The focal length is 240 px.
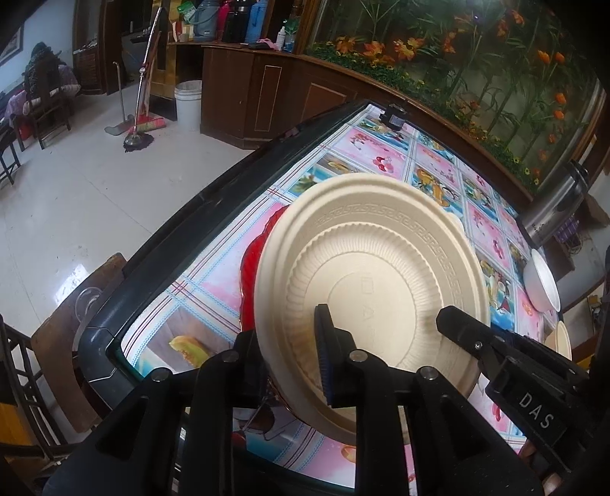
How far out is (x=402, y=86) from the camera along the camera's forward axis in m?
0.966

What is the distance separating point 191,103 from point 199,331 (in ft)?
6.019

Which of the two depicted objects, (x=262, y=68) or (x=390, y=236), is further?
(x=262, y=68)

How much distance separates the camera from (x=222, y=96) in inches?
50.36

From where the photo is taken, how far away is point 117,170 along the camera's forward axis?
120.3 centimetres

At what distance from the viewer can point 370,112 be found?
1.735 feet

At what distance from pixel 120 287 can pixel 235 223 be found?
0.125 meters

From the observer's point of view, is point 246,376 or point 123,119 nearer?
point 246,376

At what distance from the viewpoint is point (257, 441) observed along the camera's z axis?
12.0 centimetres

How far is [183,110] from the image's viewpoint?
1.444 metres

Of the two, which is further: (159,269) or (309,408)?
(159,269)

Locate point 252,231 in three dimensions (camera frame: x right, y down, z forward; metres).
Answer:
(-0.039, -0.018, 0.224)

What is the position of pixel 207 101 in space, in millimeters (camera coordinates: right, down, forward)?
(-600, -1047, 1343)

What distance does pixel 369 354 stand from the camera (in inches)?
3.08

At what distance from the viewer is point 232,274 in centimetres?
19.3

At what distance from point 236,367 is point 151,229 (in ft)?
3.932

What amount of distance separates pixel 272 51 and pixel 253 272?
4.756 ft

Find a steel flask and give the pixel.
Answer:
(553, 206)
